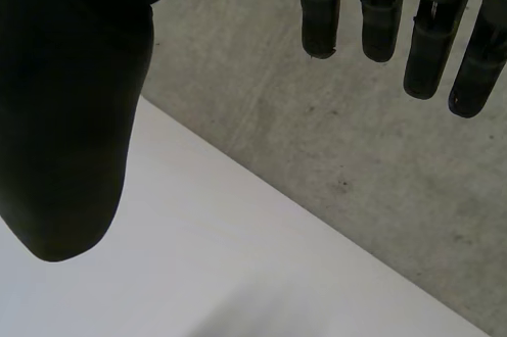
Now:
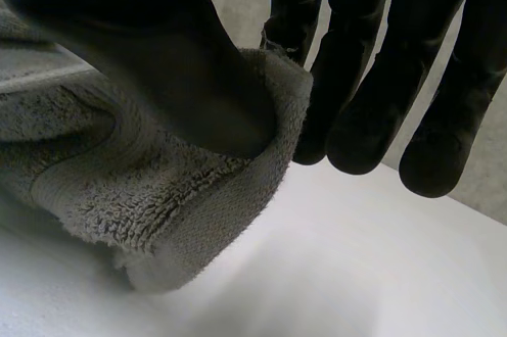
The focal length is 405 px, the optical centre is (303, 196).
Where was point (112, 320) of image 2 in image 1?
out of view
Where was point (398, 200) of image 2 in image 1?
out of view
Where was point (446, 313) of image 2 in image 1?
out of view
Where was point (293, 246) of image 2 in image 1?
out of view
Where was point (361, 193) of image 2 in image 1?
[378, 336]
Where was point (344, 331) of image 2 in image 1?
out of view
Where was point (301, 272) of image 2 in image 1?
out of view
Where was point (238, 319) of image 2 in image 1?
out of view
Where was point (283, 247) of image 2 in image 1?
out of view
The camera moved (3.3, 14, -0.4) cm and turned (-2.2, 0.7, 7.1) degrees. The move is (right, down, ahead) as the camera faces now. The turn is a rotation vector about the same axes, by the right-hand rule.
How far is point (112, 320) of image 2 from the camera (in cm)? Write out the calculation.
Match in image 1: out of view, so can't triangulate
Estimated depth ≈ 18.1 cm
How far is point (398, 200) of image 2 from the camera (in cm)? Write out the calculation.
Match in image 1: out of view, so can't triangulate
Estimated depth ≈ 52.7 cm
